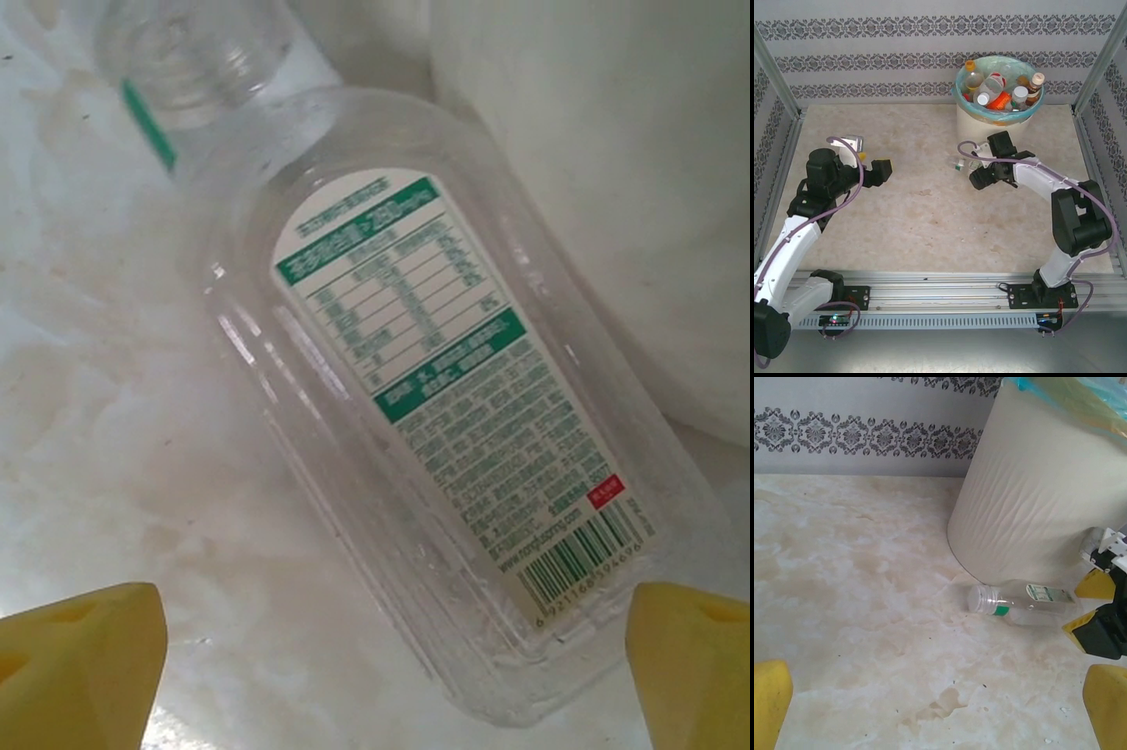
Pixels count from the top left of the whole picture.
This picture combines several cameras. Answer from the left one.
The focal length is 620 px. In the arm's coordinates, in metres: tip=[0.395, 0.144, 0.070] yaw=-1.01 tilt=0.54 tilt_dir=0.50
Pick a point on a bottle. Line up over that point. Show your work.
Bottle: pixel (424, 389)
Going straight down, the gripper lands at: (398, 613)
Gap right in the picture ~ 0.004 m
Gap up in the picture ~ 0.034 m
Picture right, in the arm's axes = (cos(yaw), sin(yaw)) = (cos(-1.01), sin(-1.01)) = (0.532, -0.847)
Picture up, in the arm's axes = (-sin(yaw), cos(yaw)) = (0.847, 0.532)
Move = gap right * picture right + gap up * picture up = 0.004 * (0.532, -0.847) + 0.034 * (0.847, 0.532) = (0.031, 0.015) m
Target = tip + move = (0.395, 0.144) + (0.031, 0.015) = (0.426, 0.159) m
Distance to move = sqrt(0.031**2 + 0.015**2) = 0.034 m
Lined up before moving (within 0.02 m)? 0.034 >= 0.02, so no
